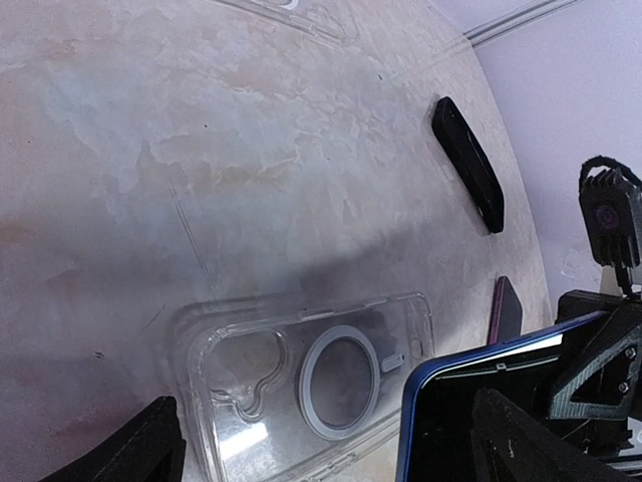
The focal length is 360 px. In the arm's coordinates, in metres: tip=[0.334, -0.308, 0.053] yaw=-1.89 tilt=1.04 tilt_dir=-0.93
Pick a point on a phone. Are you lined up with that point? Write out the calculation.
Phone: pixel (435, 447)
Spot straight below the gripper: (244, 402)
Offset right in the image ≈ 0.048 m
Offset up in the image ≈ -0.020 m
Image right, in the arm's axes = (cos(yaw), sin(yaw)) = (cos(-1.89), sin(-1.89)) = (-0.314, -0.949)
Image up, in the arm's axes = (-sin(yaw), cos(yaw)) = (0.949, -0.314)
Move = offset right × image right + offset up × image up = 0.048 × (-0.314, -0.949) + (-0.020) × (0.949, -0.314) = (-0.034, -0.039) m
Goal = tip + move = (0.334, -0.308) + (-0.034, -0.039) = (0.300, -0.347) m
Length of the move = √((-0.034)² + (-0.039)²) = 0.052 m
Lined up (within 0.02 m)? 0.052 ≥ 0.02, so no
